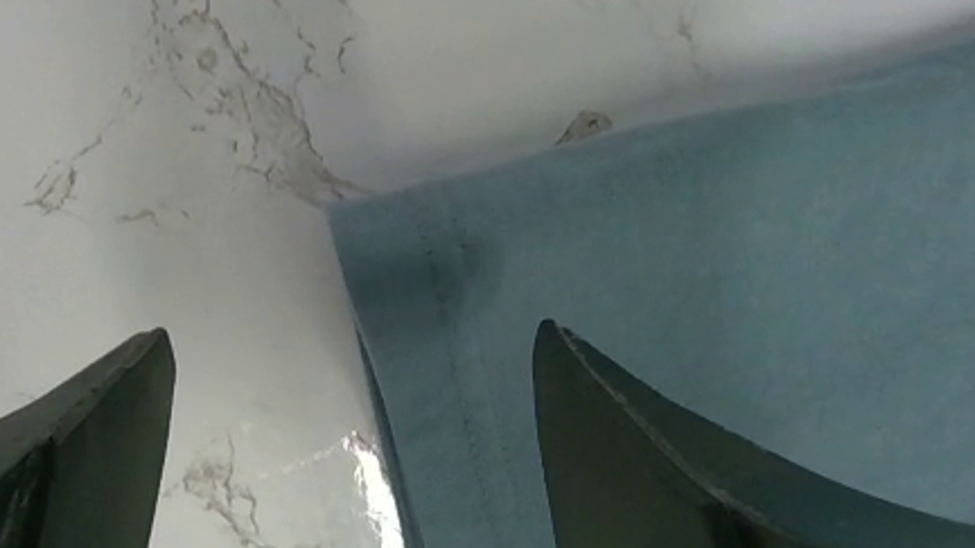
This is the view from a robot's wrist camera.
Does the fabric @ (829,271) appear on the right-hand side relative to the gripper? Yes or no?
Yes.

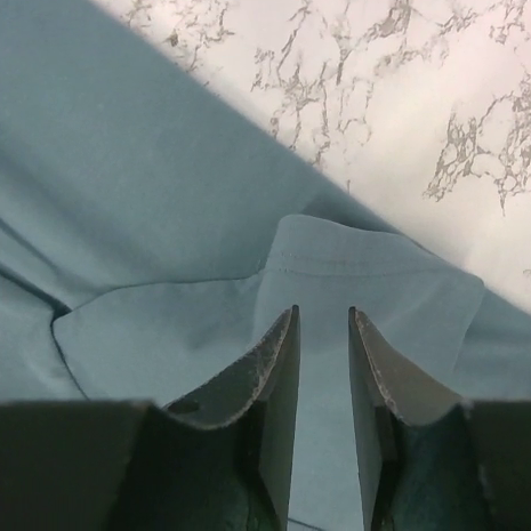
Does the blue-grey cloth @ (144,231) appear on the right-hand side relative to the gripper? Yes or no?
No.

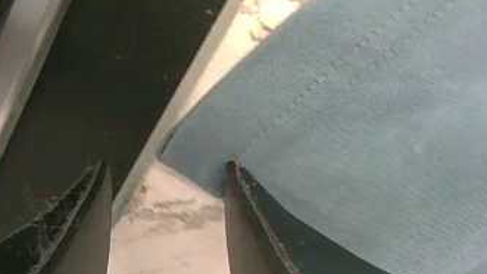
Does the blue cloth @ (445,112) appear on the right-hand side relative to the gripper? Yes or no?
Yes.

